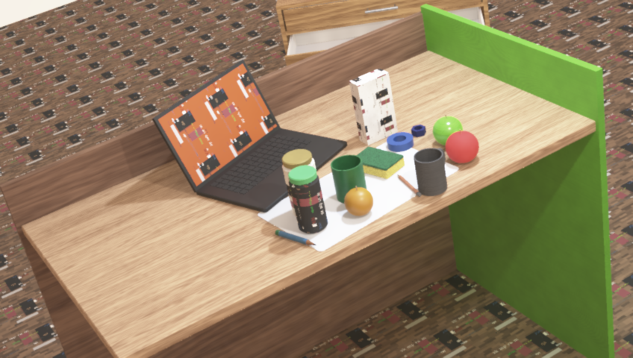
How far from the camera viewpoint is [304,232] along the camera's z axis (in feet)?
7.28

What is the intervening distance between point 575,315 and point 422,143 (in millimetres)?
745

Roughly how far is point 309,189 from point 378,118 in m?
0.42

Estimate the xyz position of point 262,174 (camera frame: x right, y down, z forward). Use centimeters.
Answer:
(-13.0, -1.2, 246.4)

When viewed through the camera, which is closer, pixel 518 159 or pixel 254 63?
pixel 518 159

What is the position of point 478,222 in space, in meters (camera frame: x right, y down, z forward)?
(0.489, 0.132, 3.097)

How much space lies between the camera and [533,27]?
4.87m

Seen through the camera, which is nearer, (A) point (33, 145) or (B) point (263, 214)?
(B) point (263, 214)

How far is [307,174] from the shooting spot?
85.12 inches

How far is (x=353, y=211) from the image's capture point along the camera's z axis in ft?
7.29

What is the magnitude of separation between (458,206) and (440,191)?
2.999 ft

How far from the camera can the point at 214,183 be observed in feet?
8.09

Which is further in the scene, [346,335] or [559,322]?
[346,335]

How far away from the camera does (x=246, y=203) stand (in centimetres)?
235.9

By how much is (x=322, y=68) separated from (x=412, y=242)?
0.71 metres

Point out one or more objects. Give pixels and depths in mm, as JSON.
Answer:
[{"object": "laptop", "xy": [236, 142], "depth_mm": 2554}]

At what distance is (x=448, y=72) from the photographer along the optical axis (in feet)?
9.17

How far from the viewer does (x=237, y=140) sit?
2557mm
